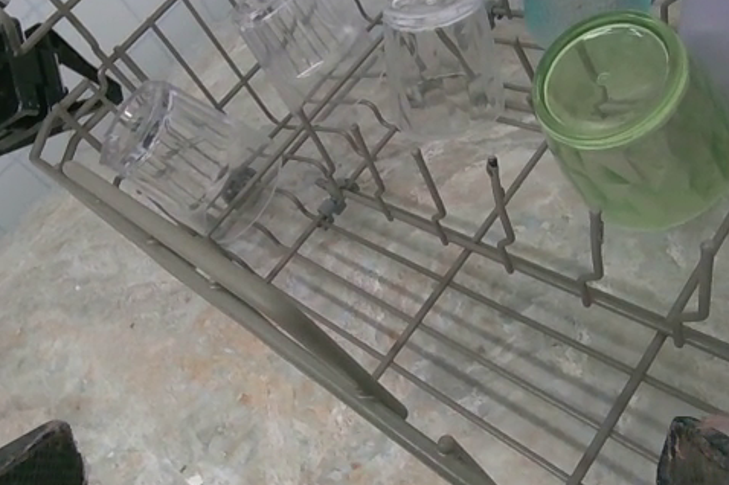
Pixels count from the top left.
> To group a napkin with the light green cup, which side of the photo, left or right, should it be placed on? Return JSON.
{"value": "right"}
> Which side of the light green cup is its near side to the gripper, right or left, as the camera sees it? Return JSON.
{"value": "left"}
> If the dish rack located at (522, 340) gets towed away from the middle of the image, which side goes first, left or right? Return JSON.
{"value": "right"}
